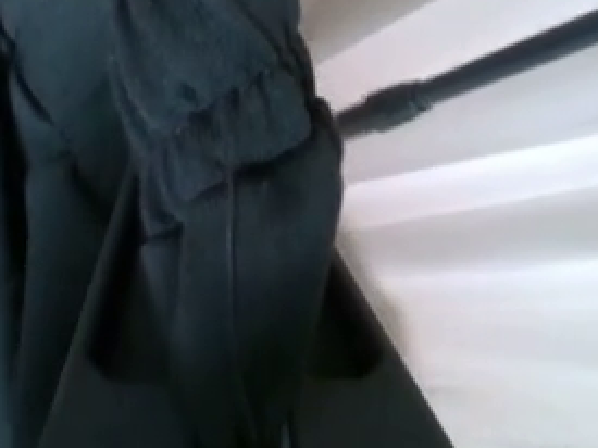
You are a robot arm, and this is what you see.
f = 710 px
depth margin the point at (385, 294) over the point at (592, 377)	0.8 ft
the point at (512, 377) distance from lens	4.4 ft
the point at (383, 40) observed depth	3.6 ft
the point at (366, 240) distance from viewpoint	4.6 ft
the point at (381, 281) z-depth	4.8 ft
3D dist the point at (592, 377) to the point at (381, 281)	1.3 ft
